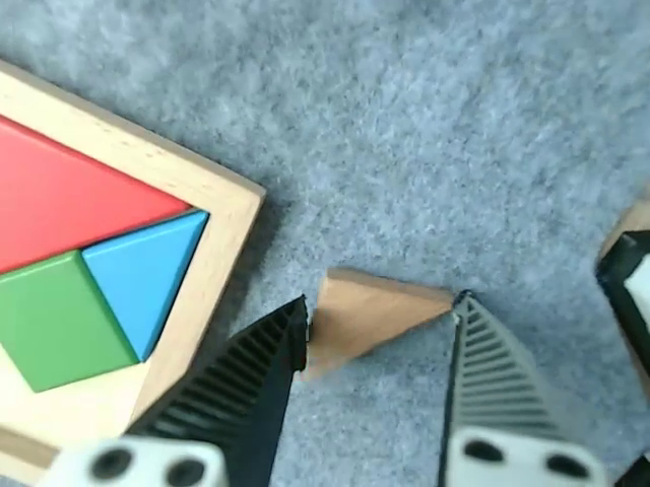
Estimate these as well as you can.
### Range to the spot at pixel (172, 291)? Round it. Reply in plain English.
From where the picture was taken, the spot at pixel (172, 291) is about 12 cm away.

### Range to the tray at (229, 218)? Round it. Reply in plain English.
From where the picture was taken, the tray at (229, 218) is about 11 cm away.

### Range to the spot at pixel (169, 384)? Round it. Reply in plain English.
From where the picture was taken, the spot at pixel (169, 384) is about 13 cm away.

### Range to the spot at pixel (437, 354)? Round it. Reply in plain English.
From where the picture was taken, the spot at pixel (437, 354) is about 13 cm away.

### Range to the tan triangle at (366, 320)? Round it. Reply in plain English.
From where the picture was taken, the tan triangle at (366, 320) is about 12 cm away.

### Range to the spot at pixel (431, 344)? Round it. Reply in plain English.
From where the picture was taken, the spot at pixel (431, 344) is about 13 cm away.

